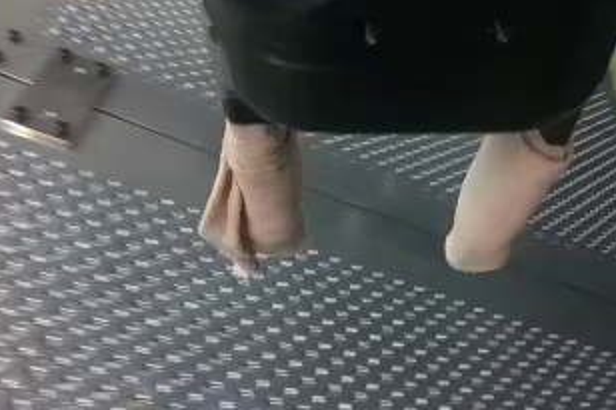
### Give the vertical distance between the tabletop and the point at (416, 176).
0.0 inches

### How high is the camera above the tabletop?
14.3 inches

